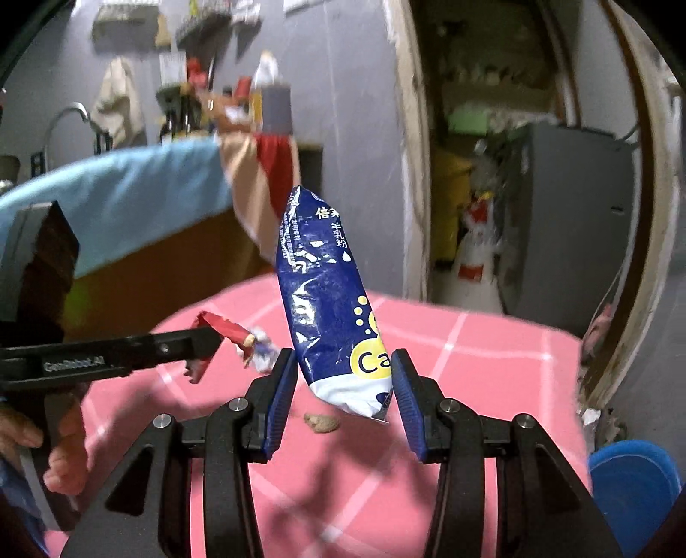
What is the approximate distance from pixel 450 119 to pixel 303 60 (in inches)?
46.75

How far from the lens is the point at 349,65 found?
47.4 cm

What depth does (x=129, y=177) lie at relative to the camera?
23.3 centimetres

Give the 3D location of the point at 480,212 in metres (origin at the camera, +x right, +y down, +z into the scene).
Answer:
(0.775, -0.405, 1.272)

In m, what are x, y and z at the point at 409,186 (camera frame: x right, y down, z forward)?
(0.160, -0.231, 0.567)

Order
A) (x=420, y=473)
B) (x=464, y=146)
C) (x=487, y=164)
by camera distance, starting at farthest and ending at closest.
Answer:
1. (x=464, y=146)
2. (x=487, y=164)
3. (x=420, y=473)

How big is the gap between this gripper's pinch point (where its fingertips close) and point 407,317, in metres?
0.196

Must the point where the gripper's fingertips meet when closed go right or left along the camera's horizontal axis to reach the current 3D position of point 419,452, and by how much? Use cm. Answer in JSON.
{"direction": "right", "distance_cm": 2.3}

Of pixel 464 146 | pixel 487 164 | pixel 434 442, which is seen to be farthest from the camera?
pixel 464 146

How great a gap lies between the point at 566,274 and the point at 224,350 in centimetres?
107.6

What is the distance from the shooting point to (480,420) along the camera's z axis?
69 millimetres

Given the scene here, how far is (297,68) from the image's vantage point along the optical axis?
20.71 inches

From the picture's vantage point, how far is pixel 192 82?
0.599 metres

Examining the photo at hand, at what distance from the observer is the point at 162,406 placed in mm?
187

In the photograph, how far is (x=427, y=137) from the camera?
0.525 metres

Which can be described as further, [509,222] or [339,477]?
[509,222]

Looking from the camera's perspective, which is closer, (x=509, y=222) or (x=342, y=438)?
(x=342, y=438)

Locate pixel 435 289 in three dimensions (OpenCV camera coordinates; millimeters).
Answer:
(524, 17, 1391)

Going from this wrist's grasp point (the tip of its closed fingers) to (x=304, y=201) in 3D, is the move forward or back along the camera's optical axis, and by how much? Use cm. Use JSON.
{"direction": "forward", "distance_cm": 3.5}

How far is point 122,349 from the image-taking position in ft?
0.297

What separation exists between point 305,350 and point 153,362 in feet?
0.290

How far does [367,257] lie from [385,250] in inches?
2.13

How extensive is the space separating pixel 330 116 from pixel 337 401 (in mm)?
654

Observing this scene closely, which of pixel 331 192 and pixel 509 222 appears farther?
pixel 509 222

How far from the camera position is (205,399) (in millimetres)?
201

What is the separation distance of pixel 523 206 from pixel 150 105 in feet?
4.606

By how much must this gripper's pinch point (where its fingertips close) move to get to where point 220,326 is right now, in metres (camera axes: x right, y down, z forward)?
(-0.078, -0.010, 0.026)
